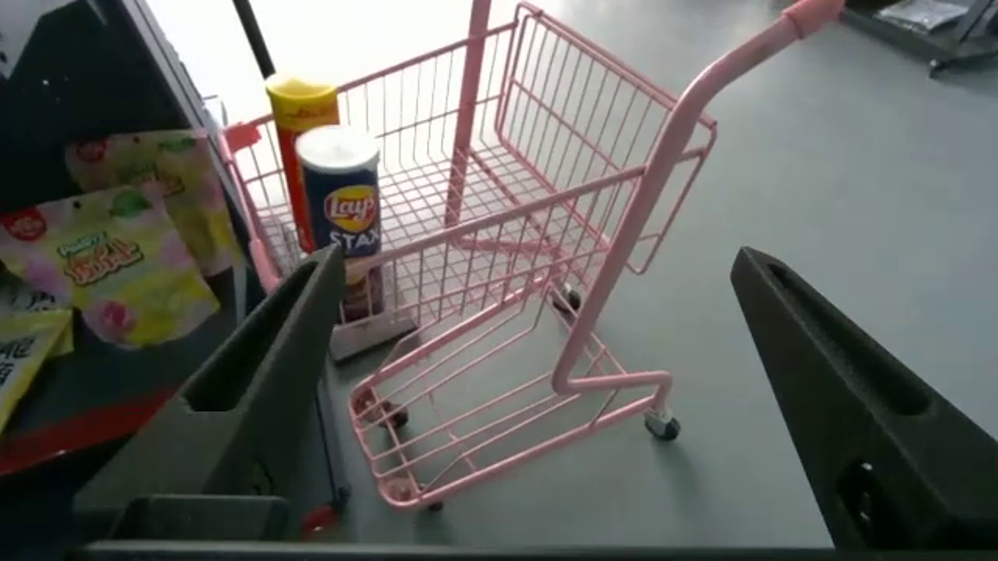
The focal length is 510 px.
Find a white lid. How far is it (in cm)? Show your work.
Position in the image: (337, 148)
Edge pixels: (297, 148), (378, 148)
Apparent size = 378 - 297 = 81 px
True size ~ 6.6 cm
Depth = focal length * true size / apparent size = 510 * 6.6 / 81 = 41.6 cm
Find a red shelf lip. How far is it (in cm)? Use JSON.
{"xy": [102, 426], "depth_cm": 62.5}
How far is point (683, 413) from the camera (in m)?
1.184
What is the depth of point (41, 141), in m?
0.650
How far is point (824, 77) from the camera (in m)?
2.180
